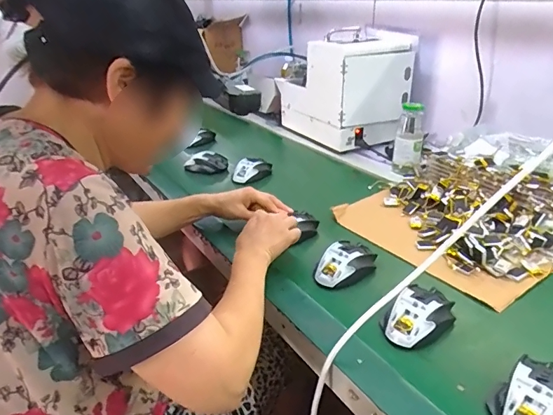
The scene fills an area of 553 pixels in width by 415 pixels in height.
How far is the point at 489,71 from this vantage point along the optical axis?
99.3cm

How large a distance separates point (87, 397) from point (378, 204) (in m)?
0.62

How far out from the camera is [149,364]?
1.412 feet

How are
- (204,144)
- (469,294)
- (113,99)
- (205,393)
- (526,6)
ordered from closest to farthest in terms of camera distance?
(205,393), (113,99), (469,294), (526,6), (204,144)

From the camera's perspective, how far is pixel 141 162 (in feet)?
2.06

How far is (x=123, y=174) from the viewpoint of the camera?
1141 mm

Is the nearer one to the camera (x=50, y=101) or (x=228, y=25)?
(x=50, y=101)

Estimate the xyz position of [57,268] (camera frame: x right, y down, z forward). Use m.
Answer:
(-0.209, 0.059, 0.408)

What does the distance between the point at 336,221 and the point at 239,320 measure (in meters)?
0.38

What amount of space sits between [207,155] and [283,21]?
0.89 meters

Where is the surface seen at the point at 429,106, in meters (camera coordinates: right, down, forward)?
(0.416, -0.275, 1.159)

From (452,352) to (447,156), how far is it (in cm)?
46.9

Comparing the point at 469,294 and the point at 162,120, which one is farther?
the point at 469,294

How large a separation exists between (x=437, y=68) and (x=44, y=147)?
3.235 ft

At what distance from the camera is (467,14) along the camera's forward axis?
3.323ft

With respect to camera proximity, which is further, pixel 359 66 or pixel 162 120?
pixel 359 66

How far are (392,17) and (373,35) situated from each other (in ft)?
0.25

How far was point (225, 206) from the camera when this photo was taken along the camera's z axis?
2.602 feet

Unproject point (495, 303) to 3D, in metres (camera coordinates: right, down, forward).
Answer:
(0.315, 0.138, 0.614)

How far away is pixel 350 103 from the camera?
106.3 centimetres

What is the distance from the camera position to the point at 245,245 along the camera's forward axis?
646mm

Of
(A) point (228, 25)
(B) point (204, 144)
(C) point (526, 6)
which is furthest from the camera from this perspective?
(A) point (228, 25)

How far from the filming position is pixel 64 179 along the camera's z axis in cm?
41.3
